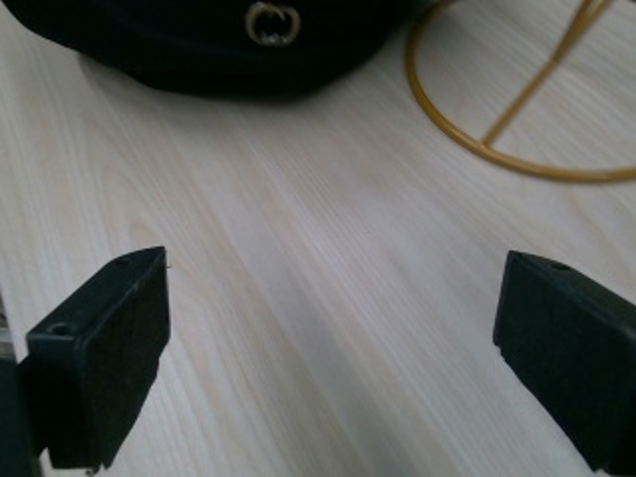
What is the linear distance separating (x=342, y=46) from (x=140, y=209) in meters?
0.134

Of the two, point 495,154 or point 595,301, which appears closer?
point 595,301

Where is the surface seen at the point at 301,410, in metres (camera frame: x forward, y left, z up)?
(0.167, 0.007, -0.067)

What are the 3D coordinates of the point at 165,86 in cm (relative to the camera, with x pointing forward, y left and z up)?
(24.9, 9.0, 9.0)

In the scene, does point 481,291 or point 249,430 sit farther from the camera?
point 481,291

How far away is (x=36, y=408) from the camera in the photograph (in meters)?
0.061

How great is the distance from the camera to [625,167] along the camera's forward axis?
212 millimetres

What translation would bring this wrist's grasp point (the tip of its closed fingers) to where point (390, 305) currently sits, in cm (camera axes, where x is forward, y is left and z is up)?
(7.3, -2.9, -2.2)

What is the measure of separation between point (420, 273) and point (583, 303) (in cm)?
11.7

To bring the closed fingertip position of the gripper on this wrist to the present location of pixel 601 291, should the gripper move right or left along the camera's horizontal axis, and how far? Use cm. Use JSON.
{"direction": "right", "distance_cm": 4.9}

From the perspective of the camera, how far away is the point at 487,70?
24.6cm

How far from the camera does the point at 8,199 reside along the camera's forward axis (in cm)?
21.9

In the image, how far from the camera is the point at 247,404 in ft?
0.553

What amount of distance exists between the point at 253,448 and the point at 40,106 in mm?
233

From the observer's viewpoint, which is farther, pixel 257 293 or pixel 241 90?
pixel 241 90

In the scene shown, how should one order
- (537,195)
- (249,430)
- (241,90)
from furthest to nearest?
(241,90)
(537,195)
(249,430)

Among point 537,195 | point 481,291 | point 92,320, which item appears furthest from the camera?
point 537,195

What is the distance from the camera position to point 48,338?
2.32 inches

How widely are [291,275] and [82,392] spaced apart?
0.135m

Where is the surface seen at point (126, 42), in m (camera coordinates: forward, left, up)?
(0.203, 0.093, 0.095)

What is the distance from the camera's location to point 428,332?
0.180m

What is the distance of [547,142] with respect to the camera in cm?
22.2

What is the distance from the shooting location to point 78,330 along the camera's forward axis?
0.200 feet

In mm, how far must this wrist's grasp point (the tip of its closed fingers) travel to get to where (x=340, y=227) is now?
92

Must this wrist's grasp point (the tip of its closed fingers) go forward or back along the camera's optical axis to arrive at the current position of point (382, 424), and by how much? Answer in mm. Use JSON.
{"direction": "forward", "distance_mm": 52}

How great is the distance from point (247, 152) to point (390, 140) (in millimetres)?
75

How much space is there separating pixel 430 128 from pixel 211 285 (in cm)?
13.7
